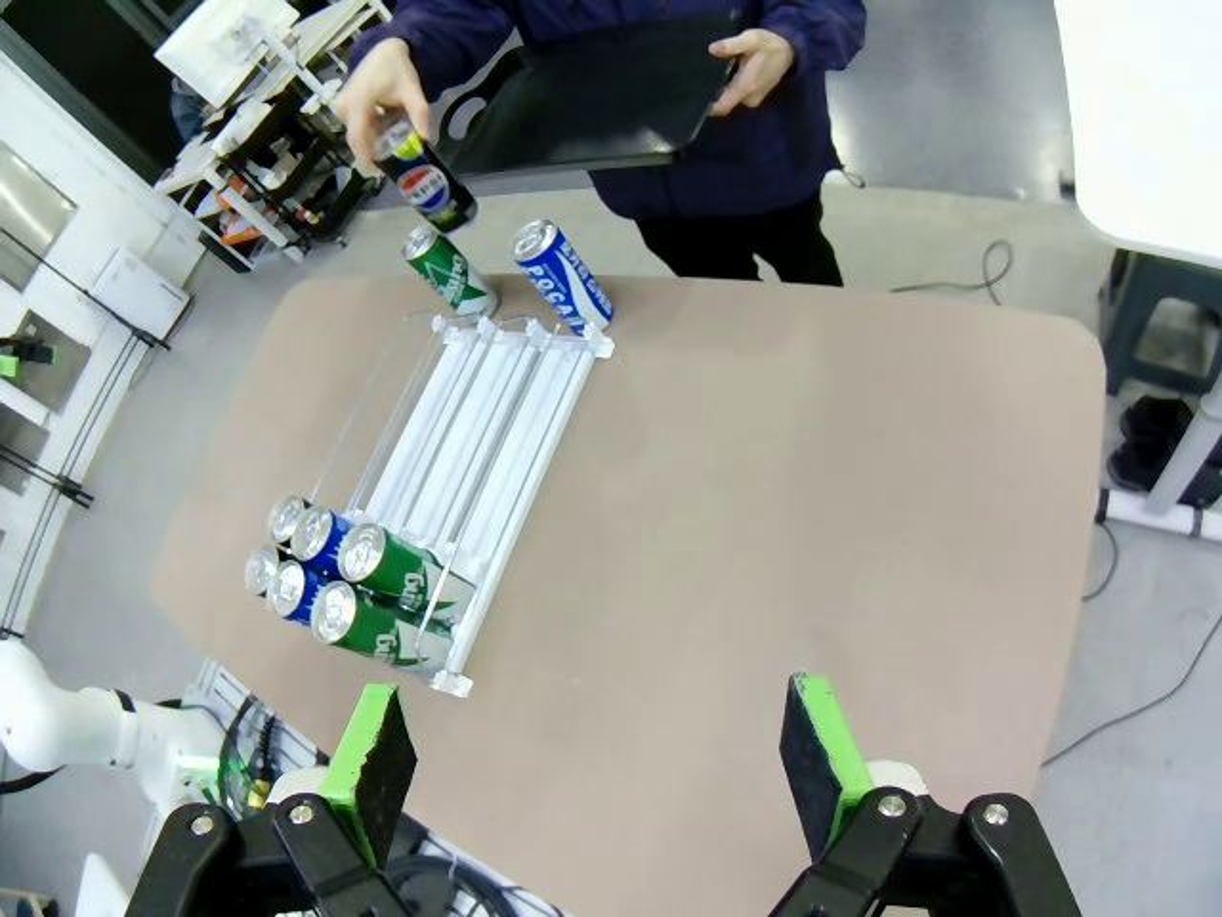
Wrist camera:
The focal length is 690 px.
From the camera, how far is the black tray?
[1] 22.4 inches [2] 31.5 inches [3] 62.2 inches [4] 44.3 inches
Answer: [1]
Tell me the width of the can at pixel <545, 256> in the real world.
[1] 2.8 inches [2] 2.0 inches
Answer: [2]
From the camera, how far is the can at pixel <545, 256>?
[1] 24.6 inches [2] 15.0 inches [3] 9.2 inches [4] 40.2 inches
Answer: [1]
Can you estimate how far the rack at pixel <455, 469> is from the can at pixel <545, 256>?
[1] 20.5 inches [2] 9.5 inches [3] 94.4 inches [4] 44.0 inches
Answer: [2]
